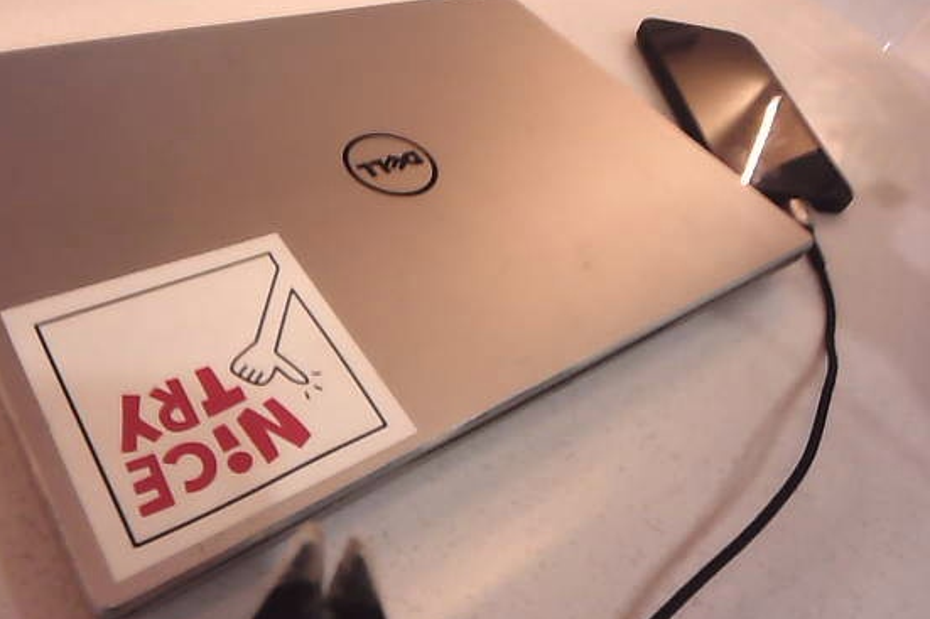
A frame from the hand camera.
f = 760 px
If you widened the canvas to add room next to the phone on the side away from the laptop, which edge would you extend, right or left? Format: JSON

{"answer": "right"}

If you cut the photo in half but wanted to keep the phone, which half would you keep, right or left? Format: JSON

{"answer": "right"}

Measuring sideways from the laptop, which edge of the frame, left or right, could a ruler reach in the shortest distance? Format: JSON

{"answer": "left"}

